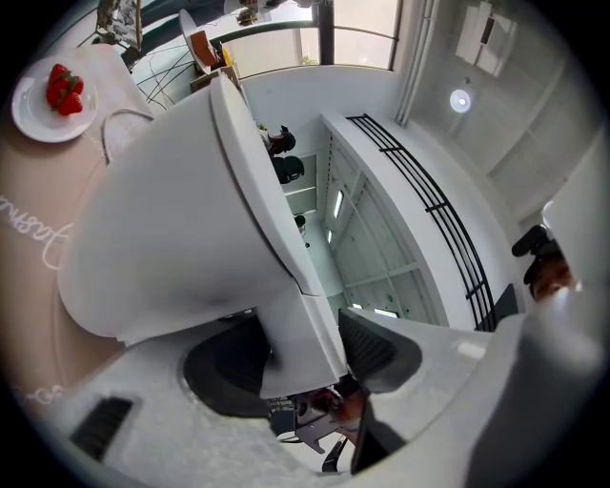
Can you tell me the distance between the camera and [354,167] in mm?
3005

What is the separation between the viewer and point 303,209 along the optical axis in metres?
6.42

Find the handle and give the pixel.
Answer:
[296,315]

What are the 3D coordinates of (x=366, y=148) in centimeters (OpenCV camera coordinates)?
(117.4, -181.0, 237.0)

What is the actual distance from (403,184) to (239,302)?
277.9 cm

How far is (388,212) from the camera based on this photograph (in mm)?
2398

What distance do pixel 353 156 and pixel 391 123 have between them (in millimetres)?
2439

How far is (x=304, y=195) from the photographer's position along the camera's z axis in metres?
5.67

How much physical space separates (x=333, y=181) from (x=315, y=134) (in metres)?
1.55

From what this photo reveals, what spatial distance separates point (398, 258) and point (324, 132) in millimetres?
3718

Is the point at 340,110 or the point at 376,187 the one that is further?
the point at 340,110

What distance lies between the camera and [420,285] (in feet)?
6.56

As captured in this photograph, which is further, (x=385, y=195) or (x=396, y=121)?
(x=396, y=121)

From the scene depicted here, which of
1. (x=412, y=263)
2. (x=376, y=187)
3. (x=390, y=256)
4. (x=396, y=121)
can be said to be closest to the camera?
(x=412, y=263)

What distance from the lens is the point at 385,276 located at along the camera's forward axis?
2.90m

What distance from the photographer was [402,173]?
7.455ft

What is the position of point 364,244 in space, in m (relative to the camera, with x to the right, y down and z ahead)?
(1.583, 0.072, 3.697)

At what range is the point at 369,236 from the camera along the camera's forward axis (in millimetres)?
3221
